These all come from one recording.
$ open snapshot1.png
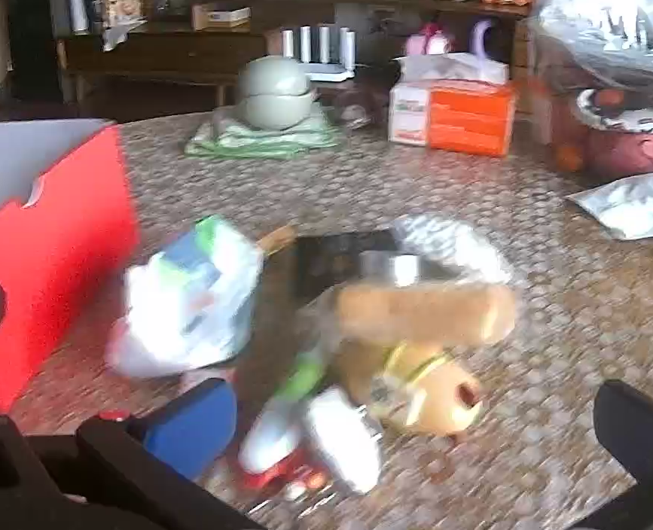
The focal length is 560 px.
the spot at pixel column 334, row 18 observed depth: 1.916 metres
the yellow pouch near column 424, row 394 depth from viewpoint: 0.263 metres
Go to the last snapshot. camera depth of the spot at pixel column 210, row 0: 1.929 metres
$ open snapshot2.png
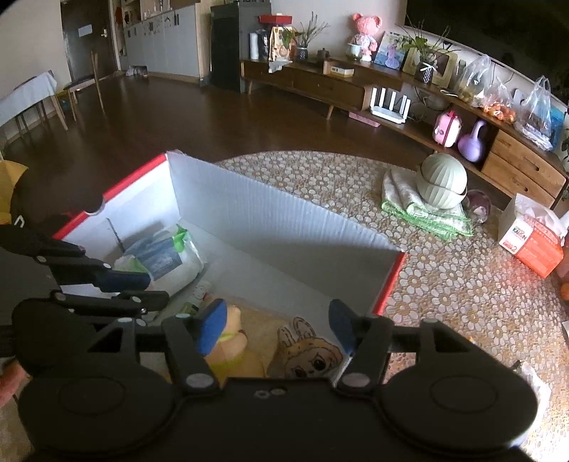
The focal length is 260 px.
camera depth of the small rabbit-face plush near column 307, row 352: 0.201 metres
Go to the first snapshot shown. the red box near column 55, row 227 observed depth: 0.358 metres
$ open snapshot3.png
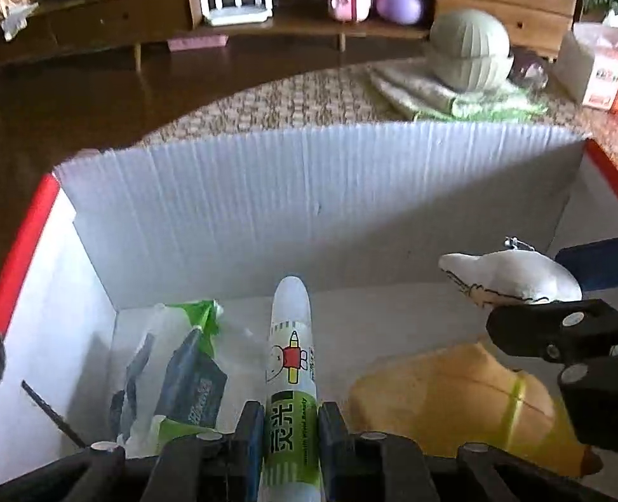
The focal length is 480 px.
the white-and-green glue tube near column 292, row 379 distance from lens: 0.160 metres
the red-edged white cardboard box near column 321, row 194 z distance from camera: 0.238 metres
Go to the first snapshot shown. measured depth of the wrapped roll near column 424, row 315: 0.274 metres
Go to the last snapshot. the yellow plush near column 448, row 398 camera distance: 0.163 metres
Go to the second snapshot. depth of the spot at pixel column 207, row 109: 1.970 metres
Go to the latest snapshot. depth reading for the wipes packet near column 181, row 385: 0.188 metres
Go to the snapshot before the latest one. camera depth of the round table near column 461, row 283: 0.299 metres
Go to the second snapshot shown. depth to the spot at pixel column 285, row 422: 0.045 metres
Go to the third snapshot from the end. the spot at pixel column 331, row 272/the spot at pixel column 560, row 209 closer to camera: the spot at pixel column 331, row 272
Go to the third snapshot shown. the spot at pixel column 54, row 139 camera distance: 1.486 metres
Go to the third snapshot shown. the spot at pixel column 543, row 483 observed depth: 0.071 metres
